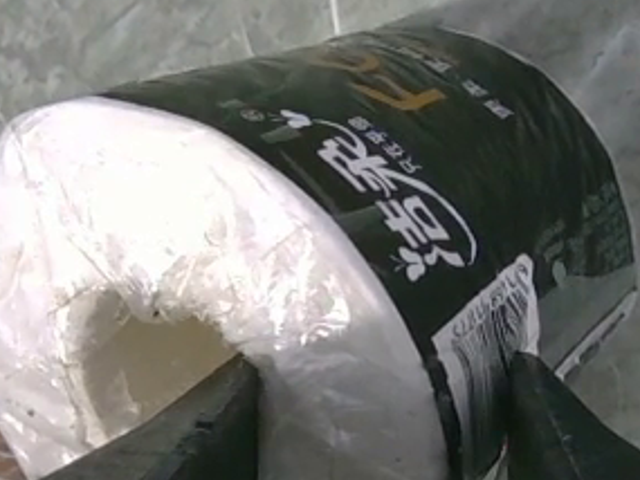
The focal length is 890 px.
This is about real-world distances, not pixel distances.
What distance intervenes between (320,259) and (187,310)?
27 mm

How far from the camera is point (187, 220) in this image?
13.0 cm

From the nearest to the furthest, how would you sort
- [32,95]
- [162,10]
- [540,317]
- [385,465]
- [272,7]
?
[385,465] < [540,317] < [272,7] < [162,10] < [32,95]

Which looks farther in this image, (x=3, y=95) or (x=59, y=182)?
(x=3, y=95)

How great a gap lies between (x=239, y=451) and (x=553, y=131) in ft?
0.311

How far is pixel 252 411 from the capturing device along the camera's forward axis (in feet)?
0.423

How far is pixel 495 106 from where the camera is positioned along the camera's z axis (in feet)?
0.545

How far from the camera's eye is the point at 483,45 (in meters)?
0.193

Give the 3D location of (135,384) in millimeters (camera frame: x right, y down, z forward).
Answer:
(-31, 25, 155)

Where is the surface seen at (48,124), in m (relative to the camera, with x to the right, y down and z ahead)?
(-0.041, -0.017, 0.139)

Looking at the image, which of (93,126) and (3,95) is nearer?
(93,126)

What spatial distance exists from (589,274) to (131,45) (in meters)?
0.171

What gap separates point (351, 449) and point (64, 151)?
62 mm

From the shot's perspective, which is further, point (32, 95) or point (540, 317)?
point (32, 95)

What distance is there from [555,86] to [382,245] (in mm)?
89

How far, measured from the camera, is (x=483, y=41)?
20.7cm

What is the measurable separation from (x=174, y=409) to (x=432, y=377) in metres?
0.034

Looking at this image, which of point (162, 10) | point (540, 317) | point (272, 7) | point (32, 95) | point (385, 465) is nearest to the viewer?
point (385, 465)

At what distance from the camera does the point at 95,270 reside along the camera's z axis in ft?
0.469

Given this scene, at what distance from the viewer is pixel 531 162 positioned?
162mm

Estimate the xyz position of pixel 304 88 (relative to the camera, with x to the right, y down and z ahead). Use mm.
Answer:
(-2, -24, 143)

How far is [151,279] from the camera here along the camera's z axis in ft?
0.450

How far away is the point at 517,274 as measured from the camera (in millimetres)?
143
